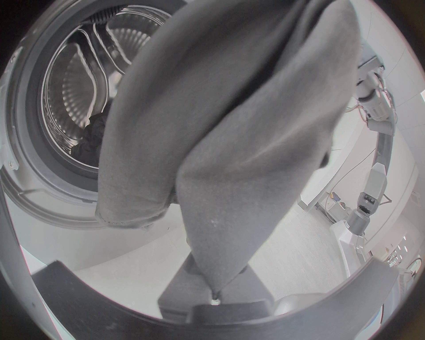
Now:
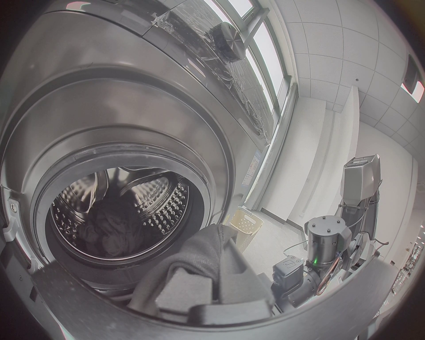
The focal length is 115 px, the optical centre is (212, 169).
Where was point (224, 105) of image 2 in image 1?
out of view
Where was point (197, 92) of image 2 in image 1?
out of view
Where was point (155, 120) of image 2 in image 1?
out of view
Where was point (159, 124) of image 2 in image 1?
out of view
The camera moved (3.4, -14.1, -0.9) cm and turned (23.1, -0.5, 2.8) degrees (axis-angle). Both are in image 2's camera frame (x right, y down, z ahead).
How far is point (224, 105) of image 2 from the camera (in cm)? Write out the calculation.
In image 1: out of view, so can't triangulate
Estimated depth ≈ 15.3 cm
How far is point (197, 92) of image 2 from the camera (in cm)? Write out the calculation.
In image 1: out of view, so can't triangulate
Estimated depth ≈ 11.8 cm
